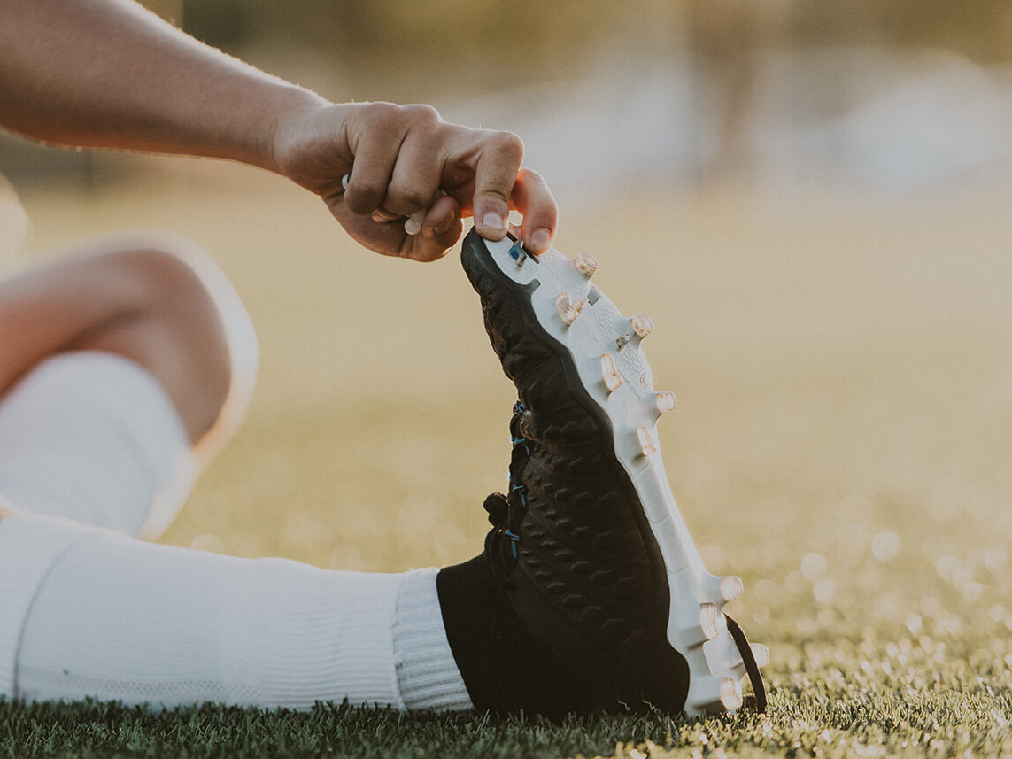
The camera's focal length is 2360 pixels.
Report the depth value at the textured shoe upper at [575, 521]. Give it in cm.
Estimated at 127.0 cm.
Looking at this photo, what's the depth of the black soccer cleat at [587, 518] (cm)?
126.7 cm from the camera.
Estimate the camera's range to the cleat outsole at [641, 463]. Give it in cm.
The cleat outsole at [641, 463] sits about 126.1 cm away.
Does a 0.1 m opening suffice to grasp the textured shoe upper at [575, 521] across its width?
yes
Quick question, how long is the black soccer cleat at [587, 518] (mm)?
About 258 mm.
